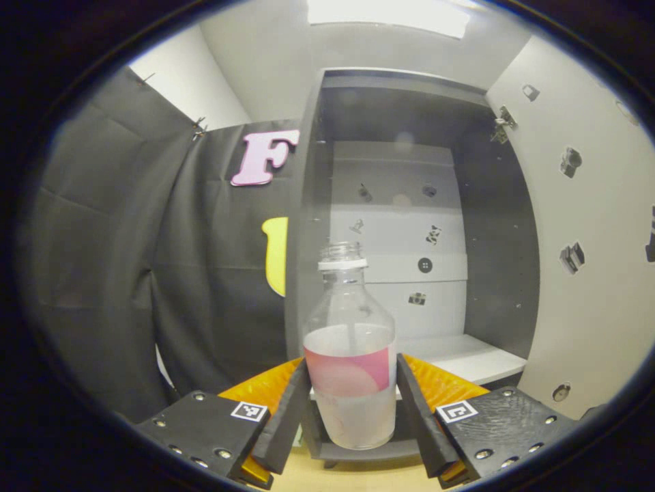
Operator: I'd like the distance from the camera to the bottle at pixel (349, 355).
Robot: Roughly 4.2 inches.
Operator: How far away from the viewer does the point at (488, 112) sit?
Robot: Roughly 12.2 inches.
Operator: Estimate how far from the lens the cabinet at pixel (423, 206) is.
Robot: Roughly 22.5 inches.
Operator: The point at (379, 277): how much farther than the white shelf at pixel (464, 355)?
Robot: Roughly 8.2 inches.
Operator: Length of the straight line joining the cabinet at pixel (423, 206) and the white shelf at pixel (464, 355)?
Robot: Roughly 18.1 inches.
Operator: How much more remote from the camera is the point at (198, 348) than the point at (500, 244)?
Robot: Roughly 12.9 inches.
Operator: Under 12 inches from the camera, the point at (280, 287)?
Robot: No.
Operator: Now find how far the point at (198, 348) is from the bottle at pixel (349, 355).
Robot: Roughly 35.5 inches.
